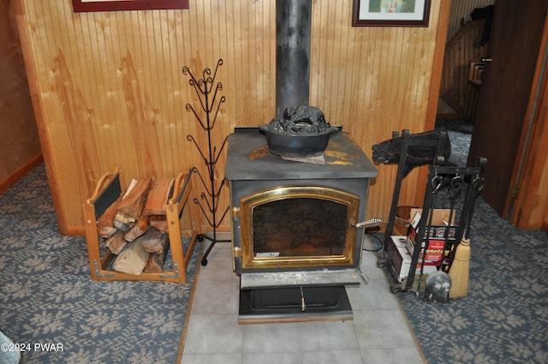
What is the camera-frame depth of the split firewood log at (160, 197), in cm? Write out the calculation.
Edges: (165, 178), (153, 215)
Actual size across the view ≈ 21.7 cm
Size in the image = sqrt((165 - 153)^2 + (215 - 178)^2) = 39 px
Focal length ≈ 450 px
Depth = focal length * actual size / size in the image = 450 * 21.7 / 39 = 250.4 cm
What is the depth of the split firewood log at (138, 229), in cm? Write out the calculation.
Edges: (150, 217), (126, 241)
Actual size across the view ≈ 18.2 cm
Size in the image = sqrt((150 - 126)^2 + (241 - 217)^2) = 34 px
Depth = focal length * actual size / size in the image = 450 * 18.2 / 34 = 240.9 cm
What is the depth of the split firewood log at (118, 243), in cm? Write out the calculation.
Edges: (106, 246), (123, 232)
Actual size across the view ≈ 12.2 cm
Size in the image = sqrt((123 - 106)^2 + (246 - 232)^2) = 22 px
Depth = focal length * actual size / size in the image = 450 * 12.2 / 22 = 249.5 cm
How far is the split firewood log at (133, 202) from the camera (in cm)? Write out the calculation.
Edges: (148, 178), (128, 218)
Actual size across the view ≈ 24.7 cm
Size in the image = sqrt((148 - 128)^2 + (218 - 178)^2) = 45 px
Depth = focal length * actual size / size in the image = 450 * 24.7 / 45 = 247.0 cm
